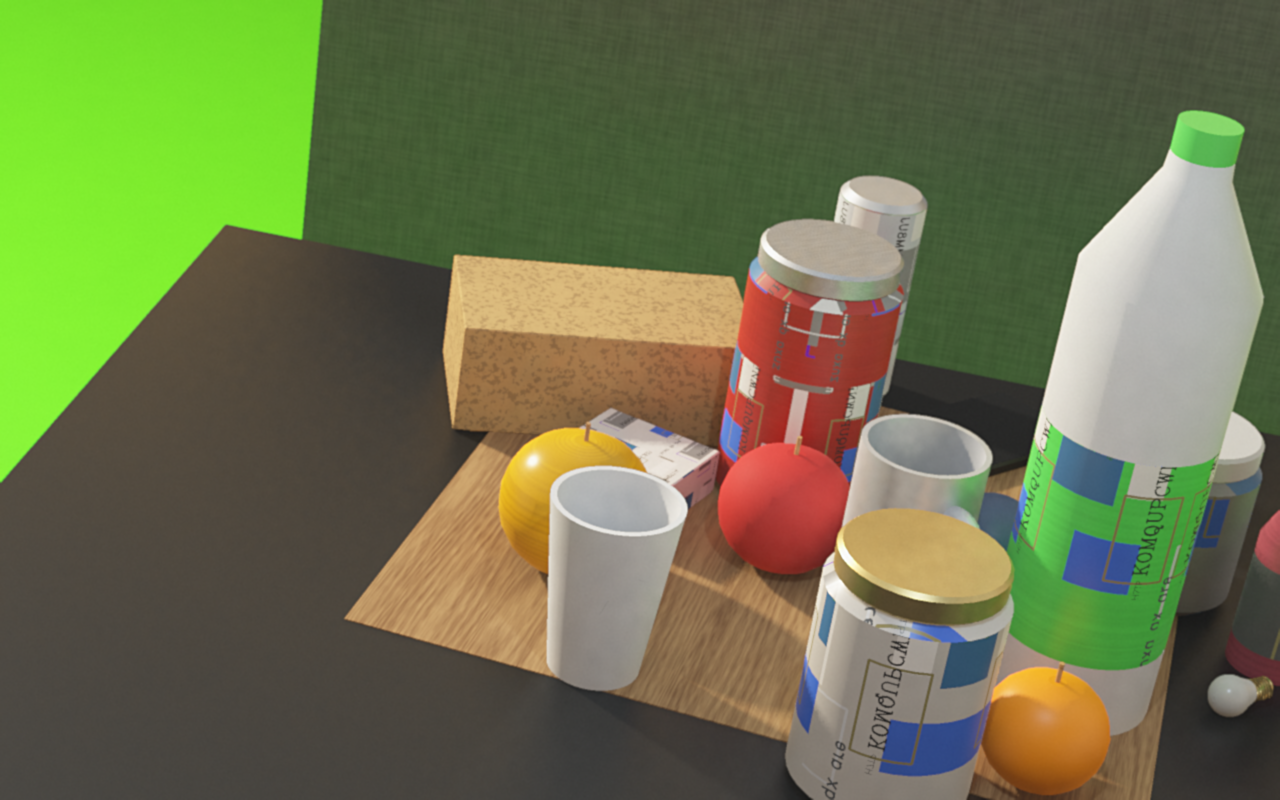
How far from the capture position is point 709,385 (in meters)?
1.420

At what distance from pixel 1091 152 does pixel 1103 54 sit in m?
0.074

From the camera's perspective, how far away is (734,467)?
130.9 centimetres

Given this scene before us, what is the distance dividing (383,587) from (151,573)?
0.117m

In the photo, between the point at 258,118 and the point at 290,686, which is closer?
the point at 290,686

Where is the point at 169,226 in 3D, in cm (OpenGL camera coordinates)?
(-62.8, 23.2, -326.2)

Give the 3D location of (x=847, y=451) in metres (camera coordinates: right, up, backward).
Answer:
(0.115, -0.029, -1.353)

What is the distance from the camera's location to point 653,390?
1417 millimetres

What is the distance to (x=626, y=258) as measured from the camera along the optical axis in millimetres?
1858

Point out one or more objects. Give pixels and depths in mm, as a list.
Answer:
- jar (901,659): 1078 mm
- bottle (1134,426): 1142 mm

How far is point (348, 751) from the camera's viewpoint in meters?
1.122

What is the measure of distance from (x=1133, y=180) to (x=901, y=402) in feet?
1.127

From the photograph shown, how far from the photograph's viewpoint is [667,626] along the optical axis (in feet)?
4.120

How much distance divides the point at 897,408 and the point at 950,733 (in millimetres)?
446

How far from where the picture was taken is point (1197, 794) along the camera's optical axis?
1.190 meters

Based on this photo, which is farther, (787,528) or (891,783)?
(787,528)

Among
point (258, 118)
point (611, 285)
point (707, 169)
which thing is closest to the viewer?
point (611, 285)

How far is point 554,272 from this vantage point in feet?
4.820
